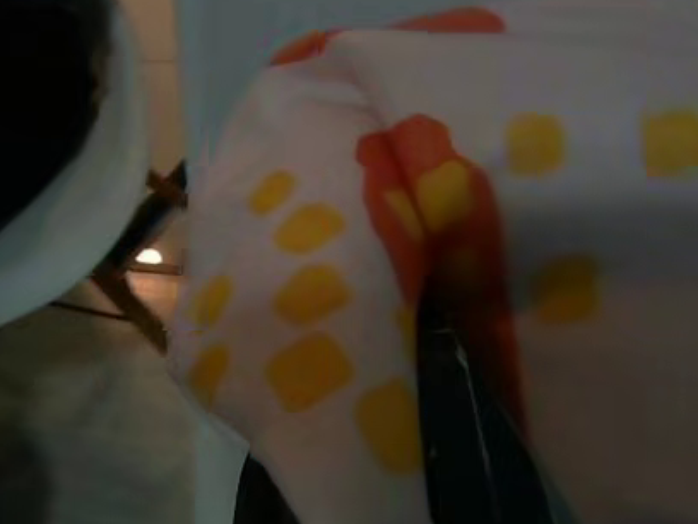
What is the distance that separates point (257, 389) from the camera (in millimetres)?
71

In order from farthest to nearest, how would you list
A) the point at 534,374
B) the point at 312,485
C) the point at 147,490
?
the point at 147,490 → the point at 534,374 → the point at 312,485

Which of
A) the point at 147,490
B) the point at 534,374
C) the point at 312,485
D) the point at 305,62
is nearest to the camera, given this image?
the point at 312,485

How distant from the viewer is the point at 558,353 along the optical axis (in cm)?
8.7

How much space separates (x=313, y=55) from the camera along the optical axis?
0.379 feet

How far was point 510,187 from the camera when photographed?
0.293 feet

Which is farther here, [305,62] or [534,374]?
[305,62]

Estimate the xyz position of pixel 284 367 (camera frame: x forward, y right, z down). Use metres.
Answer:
(0.071, -0.007, 0.011)

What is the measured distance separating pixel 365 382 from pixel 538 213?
3.4cm

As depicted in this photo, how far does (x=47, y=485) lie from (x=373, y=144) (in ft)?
3.007

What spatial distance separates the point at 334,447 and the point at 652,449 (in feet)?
0.142

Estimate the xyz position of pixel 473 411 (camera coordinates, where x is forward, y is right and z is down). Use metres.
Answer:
(0.070, 0.012, 0.015)

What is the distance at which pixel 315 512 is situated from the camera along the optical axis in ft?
0.208

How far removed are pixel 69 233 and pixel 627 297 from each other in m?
0.561

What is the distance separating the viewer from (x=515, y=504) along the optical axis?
0.065 meters

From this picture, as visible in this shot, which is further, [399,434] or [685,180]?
[685,180]

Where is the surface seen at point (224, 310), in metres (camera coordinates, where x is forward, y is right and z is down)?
(0.081, -0.015, 0.006)

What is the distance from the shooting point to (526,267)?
87 millimetres

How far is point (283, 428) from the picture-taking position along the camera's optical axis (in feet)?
0.221

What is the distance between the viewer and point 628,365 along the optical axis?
3.45 inches

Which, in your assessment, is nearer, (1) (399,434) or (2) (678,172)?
(1) (399,434)

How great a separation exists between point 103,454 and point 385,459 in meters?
0.904

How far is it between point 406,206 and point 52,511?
0.913 meters
